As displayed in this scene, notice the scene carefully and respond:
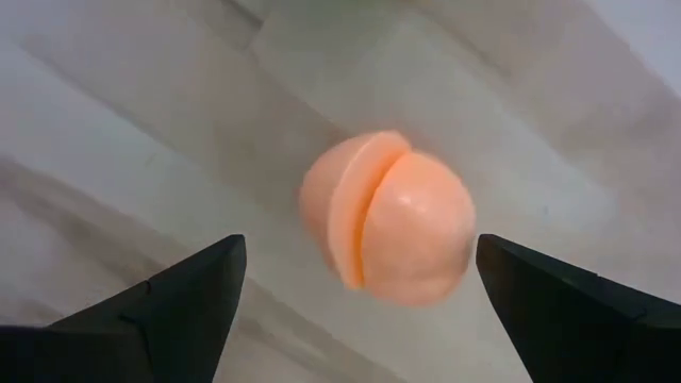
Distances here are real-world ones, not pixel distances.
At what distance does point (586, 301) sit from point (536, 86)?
90mm

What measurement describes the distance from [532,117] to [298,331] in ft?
0.43

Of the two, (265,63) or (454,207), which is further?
(265,63)

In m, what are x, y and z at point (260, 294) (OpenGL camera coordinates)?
(-0.033, -0.044, -0.148)

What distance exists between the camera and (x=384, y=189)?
0.326 ft

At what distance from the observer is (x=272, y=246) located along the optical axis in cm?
14.2

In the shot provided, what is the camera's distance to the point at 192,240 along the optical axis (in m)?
0.14

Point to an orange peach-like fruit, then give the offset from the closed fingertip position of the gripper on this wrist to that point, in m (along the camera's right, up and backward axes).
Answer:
(388, 217), offset (0.004, 0.011, 0.010)

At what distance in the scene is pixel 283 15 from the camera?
0.12 meters

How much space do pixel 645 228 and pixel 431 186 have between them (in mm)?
113

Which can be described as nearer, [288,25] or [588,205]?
[288,25]

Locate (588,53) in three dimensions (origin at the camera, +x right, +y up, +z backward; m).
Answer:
(0.092, 0.050, -0.126)

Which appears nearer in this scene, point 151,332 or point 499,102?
point 151,332

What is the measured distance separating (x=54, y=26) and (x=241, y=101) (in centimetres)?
6.7

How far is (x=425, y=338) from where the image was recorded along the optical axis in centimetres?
15.6

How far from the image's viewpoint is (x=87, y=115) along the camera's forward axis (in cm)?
12.6

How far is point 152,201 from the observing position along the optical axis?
0.14 meters

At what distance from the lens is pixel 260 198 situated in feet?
0.45
